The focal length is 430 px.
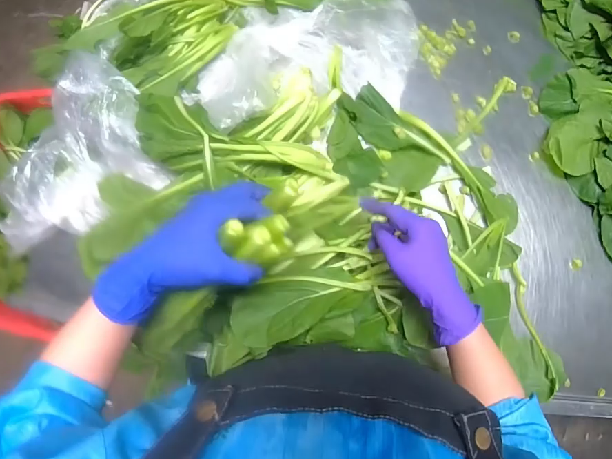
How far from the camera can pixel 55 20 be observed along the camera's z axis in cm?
139.2

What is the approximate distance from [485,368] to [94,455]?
0.361 metres

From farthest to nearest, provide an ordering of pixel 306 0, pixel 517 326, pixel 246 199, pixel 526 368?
1. pixel 306 0
2. pixel 517 326
3. pixel 526 368
4. pixel 246 199

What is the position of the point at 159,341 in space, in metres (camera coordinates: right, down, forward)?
(-0.145, 0.112, 0.398)

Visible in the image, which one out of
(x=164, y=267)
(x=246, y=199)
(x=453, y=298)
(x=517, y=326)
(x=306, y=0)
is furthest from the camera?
(x=306, y=0)

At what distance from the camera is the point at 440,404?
27.0cm

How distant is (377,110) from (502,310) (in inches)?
12.35

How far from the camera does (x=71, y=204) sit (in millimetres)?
521

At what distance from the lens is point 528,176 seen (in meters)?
0.582

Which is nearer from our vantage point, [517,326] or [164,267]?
[164,267]

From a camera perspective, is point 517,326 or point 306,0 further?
point 306,0

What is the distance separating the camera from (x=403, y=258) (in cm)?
41.0

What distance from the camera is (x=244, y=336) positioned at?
0.462 m

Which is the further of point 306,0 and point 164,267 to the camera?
point 306,0

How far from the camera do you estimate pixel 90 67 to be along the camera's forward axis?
21.26 inches

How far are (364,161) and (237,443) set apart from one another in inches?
16.86

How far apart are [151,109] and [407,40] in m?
0.386

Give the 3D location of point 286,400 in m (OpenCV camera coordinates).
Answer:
(-0.008, 0.106, 0.251)

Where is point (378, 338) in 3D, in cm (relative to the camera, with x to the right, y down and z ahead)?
(9.5, 13.2, 51.8)

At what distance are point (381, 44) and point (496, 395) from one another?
47.2cm

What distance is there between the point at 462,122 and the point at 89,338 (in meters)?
0.567

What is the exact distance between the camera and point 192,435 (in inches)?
8.63

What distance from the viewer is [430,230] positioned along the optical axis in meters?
0.420
